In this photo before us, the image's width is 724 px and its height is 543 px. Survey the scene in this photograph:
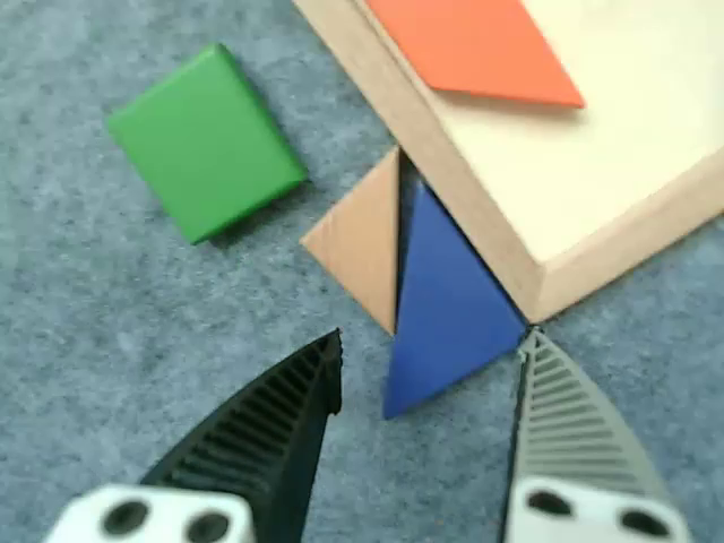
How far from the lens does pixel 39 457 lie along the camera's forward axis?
166 millimetres

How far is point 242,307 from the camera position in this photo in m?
0.14

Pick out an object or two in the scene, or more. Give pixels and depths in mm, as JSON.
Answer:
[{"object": "dark blue triangle", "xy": [447, 307], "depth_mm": 129}, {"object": "tan triangle", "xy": [362, 240], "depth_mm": 126}, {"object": "green square", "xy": [205, 140], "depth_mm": 121}]

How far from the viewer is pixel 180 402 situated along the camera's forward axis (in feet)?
0.51

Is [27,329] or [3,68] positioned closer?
[3,68]

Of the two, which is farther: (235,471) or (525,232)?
(525,232)

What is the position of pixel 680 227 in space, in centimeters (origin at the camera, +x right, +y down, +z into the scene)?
(7.4, -1.0, 12.0)

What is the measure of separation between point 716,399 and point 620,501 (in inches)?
3.60

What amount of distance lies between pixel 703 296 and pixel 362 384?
0.09 meters

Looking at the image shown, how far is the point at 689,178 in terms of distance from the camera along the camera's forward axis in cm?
11.7

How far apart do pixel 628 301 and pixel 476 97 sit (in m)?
0.07

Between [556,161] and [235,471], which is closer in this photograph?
[235,471]

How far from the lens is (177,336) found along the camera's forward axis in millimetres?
148

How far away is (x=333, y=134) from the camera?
0.416 ft

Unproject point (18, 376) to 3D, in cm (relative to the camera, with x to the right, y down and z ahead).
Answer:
(-10.5, 3.2, 15.6)

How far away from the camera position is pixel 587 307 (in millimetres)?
136

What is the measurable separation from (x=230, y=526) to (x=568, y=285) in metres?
0.09

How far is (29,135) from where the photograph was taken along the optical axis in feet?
0.43
